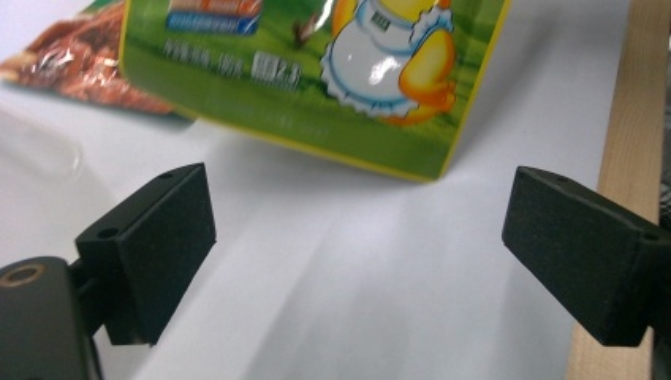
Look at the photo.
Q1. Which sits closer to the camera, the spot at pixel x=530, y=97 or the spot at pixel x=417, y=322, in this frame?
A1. the spot at pixel x=417, y=322

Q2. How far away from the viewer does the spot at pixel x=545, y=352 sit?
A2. around 0.122m

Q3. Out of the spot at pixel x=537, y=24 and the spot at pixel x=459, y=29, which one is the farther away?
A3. the spot at pixel x=537, y=24

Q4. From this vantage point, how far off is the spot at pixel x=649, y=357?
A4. around 0.113m

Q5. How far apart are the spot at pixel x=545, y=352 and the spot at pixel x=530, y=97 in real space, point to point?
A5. around 0.145m

